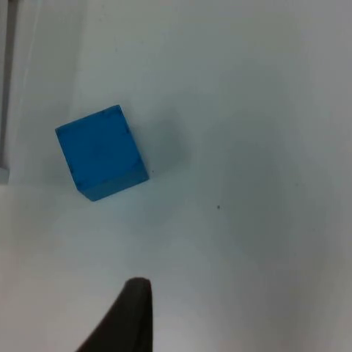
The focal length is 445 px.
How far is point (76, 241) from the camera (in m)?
0.35
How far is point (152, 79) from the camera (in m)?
0.38
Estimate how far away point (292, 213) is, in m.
0.35
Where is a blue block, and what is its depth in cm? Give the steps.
Location: (100, 151)
Opposite edges: (86, 116), (116, 192)
Span in pixels = sqrt((116 - 86)^2 + (192 - 116)^2) = 82 px
Physical span ≈ 6.3 cm
Depth = focal length * physical span / span in pixels = 445 * 6.3 / 82 = 34.2 cm
